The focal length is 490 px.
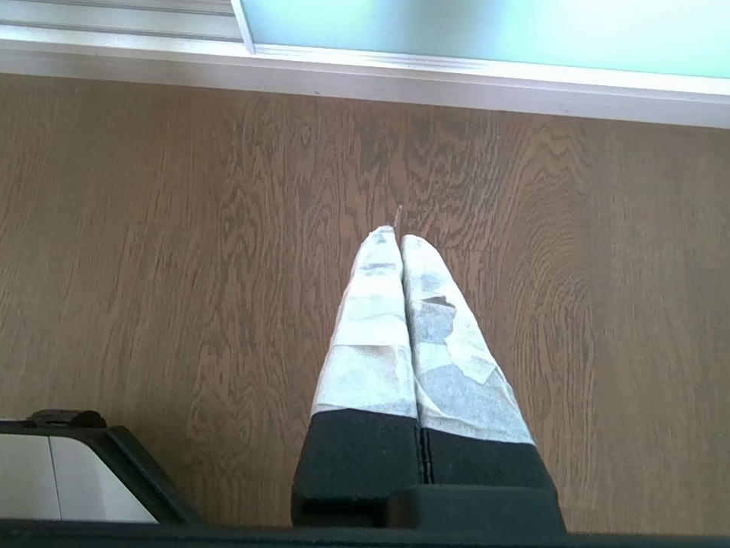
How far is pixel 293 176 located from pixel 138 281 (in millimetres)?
259

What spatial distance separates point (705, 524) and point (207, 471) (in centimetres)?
63.5

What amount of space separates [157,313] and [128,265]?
8.0cm

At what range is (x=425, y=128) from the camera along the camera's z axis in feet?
2.348

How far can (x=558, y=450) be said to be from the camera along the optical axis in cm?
63.2

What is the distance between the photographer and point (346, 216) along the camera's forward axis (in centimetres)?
68.6

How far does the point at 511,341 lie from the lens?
2.155ft

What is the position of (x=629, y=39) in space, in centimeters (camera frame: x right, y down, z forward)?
(31.6, -28.0, 59.0)

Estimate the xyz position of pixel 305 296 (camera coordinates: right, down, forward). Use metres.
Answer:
(-0.081, 0.030, 0.661)

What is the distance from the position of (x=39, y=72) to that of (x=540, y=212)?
766 millimetres

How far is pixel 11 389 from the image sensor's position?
0.620 m

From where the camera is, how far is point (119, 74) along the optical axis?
710mm

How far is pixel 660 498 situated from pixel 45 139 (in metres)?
0.977

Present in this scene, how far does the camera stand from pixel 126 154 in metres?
0.698

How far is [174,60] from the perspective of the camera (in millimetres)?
681

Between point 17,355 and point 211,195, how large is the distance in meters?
0.332

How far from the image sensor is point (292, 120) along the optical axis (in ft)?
2.348

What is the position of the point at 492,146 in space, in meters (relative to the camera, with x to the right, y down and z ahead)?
(0.183, -0.184, 0.711)
